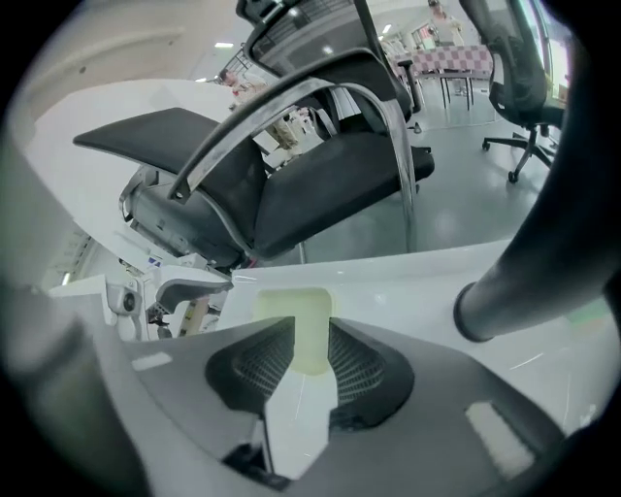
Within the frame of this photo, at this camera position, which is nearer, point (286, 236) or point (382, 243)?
point (286, 236)

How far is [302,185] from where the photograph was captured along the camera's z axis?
399 millimetres

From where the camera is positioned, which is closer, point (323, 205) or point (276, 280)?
point (276, 280)

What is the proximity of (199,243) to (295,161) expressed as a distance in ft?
2.737

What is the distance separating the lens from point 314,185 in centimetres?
36.6

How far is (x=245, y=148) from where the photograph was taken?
1.405ft

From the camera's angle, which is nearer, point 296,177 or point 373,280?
point 373,280

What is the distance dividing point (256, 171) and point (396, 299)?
580mm

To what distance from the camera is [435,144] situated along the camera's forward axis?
0.814 m

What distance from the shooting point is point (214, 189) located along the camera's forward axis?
22.1 cm

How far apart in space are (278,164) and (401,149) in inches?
32.57

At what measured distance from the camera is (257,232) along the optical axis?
14.68 inches

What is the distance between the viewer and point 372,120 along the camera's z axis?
1.515ft

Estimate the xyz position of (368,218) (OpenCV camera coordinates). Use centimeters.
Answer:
(31.0, -15.1, 78.2)

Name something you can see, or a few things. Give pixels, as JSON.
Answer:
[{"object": "dish", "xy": [292, 310]}]

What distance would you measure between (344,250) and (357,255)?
76mm

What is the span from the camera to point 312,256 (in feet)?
2.752

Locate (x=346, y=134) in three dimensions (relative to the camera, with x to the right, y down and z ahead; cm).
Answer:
(13.7, -44.8, 49.8)
